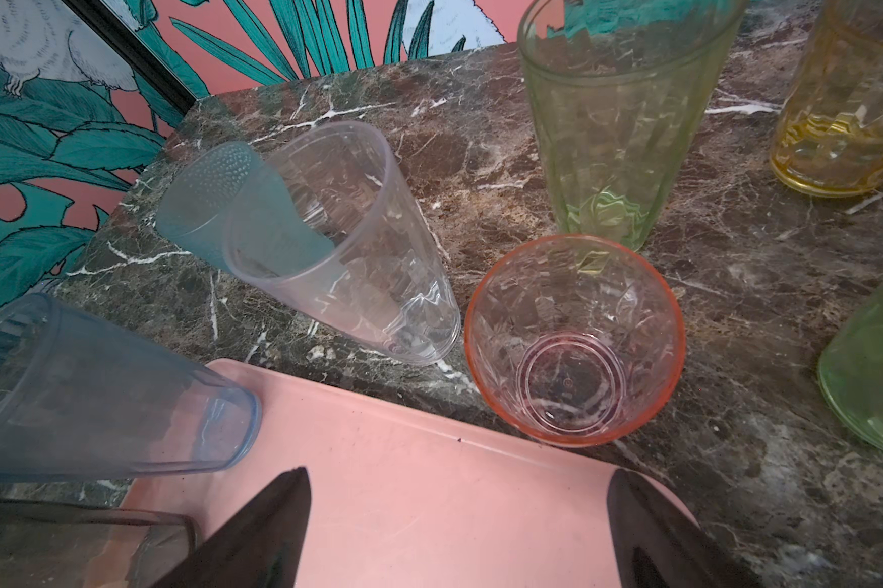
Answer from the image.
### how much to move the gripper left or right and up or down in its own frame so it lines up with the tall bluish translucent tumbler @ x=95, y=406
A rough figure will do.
18 centimeters left and 3 centimeters down.

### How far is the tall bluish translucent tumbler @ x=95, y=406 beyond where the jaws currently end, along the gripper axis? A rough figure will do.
7 centimeters.

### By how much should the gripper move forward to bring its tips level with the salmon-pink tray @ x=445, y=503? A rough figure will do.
7 centimeters.

